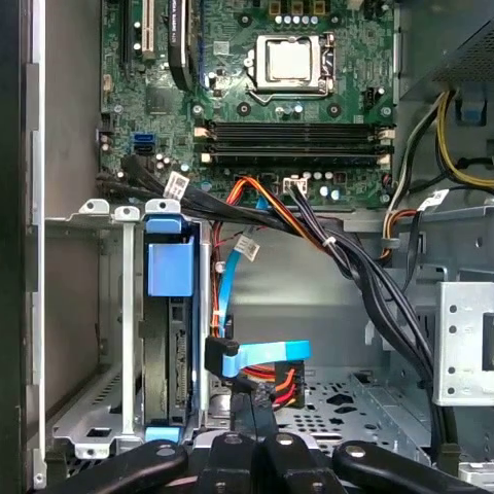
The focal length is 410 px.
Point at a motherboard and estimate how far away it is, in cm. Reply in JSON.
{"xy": [271, 92], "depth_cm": 33.6}
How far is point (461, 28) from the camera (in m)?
0.251
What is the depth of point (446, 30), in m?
0.272
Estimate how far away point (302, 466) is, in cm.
9.9
